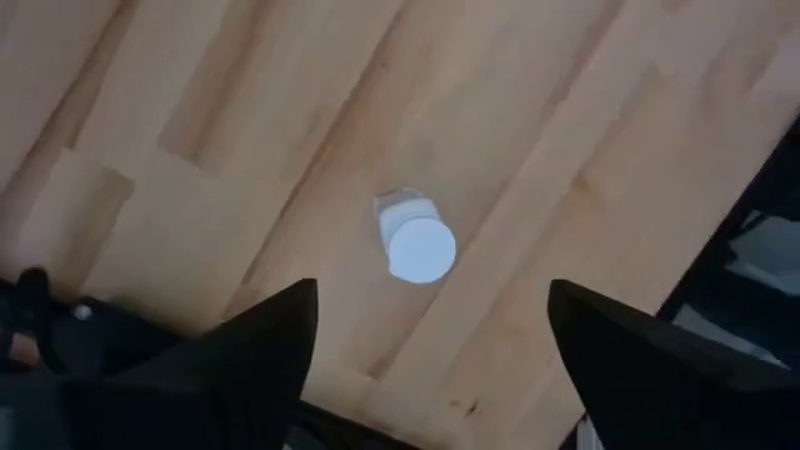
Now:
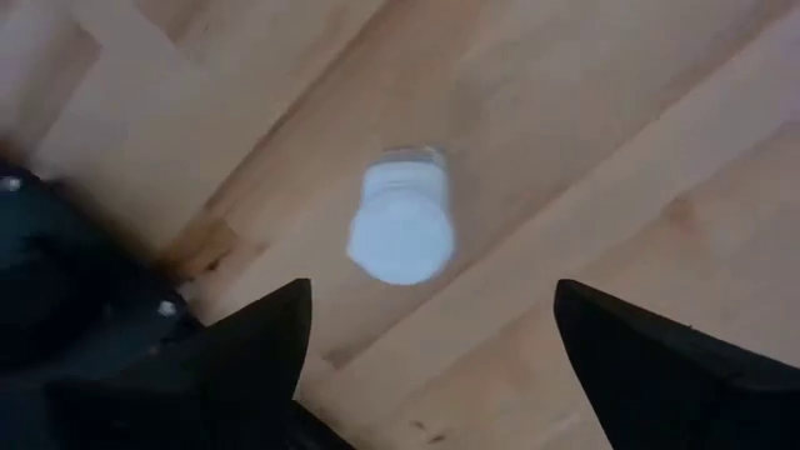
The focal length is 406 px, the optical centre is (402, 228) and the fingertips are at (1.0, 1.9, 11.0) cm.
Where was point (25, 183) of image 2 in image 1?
[95, 307]
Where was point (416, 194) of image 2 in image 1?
[426, 218]
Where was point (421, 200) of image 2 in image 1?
[430, 221]
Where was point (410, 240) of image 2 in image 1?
[430, 250]
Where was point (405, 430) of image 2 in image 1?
[447, 411]
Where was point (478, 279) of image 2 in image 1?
[464, 273]
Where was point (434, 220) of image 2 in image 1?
[443, 232]
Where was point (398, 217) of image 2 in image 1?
[419, 238]
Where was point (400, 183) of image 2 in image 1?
[414, 214]
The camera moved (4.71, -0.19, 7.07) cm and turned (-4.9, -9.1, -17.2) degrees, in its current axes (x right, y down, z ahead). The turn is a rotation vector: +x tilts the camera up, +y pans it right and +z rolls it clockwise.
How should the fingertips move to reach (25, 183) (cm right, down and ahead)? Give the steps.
In image 1: (95, 307)
Lens distortion: small
With the camera's turn undone = (95, 307) rotated by (4.9, 9.1, 17.2) degrees = (183, 191)
Shift in x = 183 - 25 = 158 px
Pixels from centre = 183 - 402 = -219 px
Depth = (focal length × move right - pixels from centre × move ahead) / shift = (406 × 4.71 - (-219) × 7.07) / 158 = (1912.26 - (-1548.33)) / 158 = 3460.59 / 158 = 21.9 cm
Right of the camera ≈ -20.6 cm
Down from the camera ≈ -2.5 cm
Offset = (right, down, depth) - fingertips = (-20.6, -2.5, 21.9) - (1.0, 1.9, 11.0) = (-21.6, -4.4, 10.9) cm
Is that point where the fingertips would close? no
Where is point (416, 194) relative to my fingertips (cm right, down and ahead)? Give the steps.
In image 1: (426, 218)
Lens distortion: small
With the camera's turn undone = (426, 218) rotated by (4.9, 9.1, 17.2) degrees = (498, 201)
Shift in x = 498 - 416 = 82 px
Pixels from centre = 498 - 402 = 96 px
Depth = (focal length × move right - pixels from centre × move ahead) / shift = (406 × 4.71 - 96 × 7.07) / 82 = (1912.26 - 678.72) / 82 = 1233.54 / 82 = 15.0 cm
Right of the camera = (x - centre x) × depth / focal length = (416 - 402) × 15.0 / 406 = 0.5 cm
Down from the camera = (y - centre y) × depth / focal length = (194 - 228) × 15.0 / 406 = -1.3 cm
Offset = (right, down, depth) - fingertips = (0.5, -1.3, 15.0) - (1.0, 1.9, 11.0) = (-0.5, -3.2, 4.0) cm
Is that point where the fingertips would close? no
